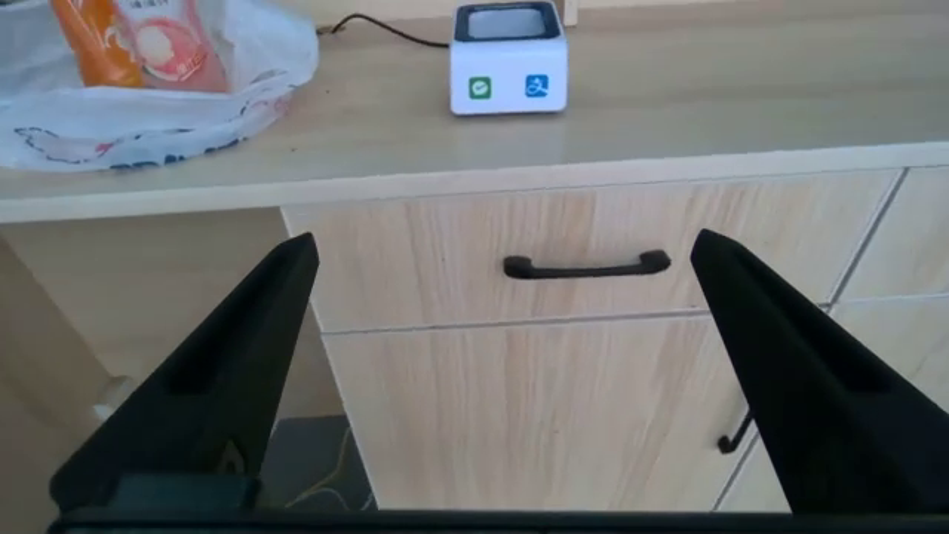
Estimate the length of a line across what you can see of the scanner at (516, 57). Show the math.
Real size ≈ 9.5 cm
Edge pixels: (450, 59), (568, 56)
Apparent size = √((568 − 450)² + (59 − 56)²) = 118 px
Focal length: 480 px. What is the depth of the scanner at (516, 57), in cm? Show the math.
Depth = focal length × real size ÷ apparent size = 480 × 9.5 ÷ 118 = 38.6 cm
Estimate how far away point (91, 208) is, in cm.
35.6
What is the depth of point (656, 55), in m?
0.521
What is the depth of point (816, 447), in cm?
7.9
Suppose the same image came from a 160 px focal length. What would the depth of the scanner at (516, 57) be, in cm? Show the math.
Depth = focal length × real size ÷ apparent size = 160 × 9.5 ÷ 118 = 12.9 cm
